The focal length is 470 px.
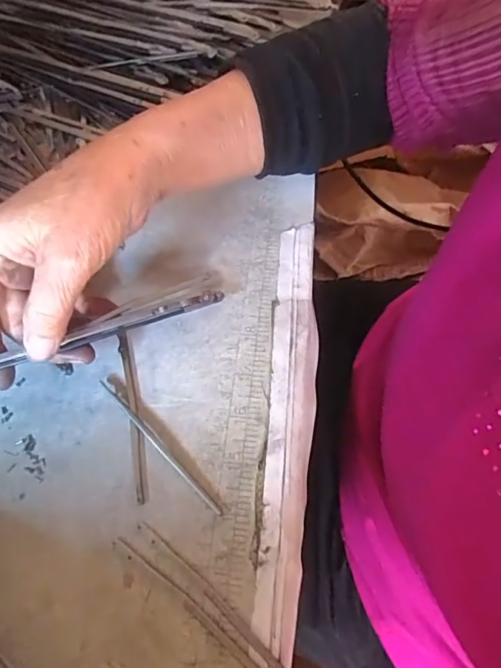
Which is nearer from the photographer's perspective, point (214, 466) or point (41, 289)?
point (41, 289)

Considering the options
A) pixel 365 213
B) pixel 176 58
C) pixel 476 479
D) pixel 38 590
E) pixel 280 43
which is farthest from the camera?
pixel 365 213

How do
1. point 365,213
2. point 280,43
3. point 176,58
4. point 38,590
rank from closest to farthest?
point 38,590 < point 280,43 < point 176,58 < point 365,213

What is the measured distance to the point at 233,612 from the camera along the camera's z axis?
8.89 inches

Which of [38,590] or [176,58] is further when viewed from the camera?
[176,58]

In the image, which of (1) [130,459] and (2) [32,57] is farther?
(2) [32,57]

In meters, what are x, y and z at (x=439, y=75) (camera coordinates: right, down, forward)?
(0.109, -0.149, 0.273)

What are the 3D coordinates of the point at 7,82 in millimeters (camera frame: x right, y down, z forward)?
(-182, -188, 355)

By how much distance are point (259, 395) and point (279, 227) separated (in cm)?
11.8

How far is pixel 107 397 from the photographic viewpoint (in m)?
0.268

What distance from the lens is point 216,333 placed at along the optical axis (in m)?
0.285

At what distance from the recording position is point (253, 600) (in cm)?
22.8

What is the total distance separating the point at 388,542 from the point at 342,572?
0.065 m

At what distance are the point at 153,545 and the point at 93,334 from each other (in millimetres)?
112

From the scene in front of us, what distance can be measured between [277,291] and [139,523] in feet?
0.504

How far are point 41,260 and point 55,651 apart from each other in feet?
0.596

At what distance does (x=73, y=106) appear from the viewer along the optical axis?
35.2cm

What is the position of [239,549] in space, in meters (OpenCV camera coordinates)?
(-0.006, 0.107, 0.236)

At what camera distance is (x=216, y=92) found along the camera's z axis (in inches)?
10.32

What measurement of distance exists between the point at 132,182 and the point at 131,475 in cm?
15.0

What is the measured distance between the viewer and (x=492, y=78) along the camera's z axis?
250 millimetres

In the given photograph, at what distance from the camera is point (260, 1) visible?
1.314 ft

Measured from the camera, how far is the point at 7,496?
0.246 m
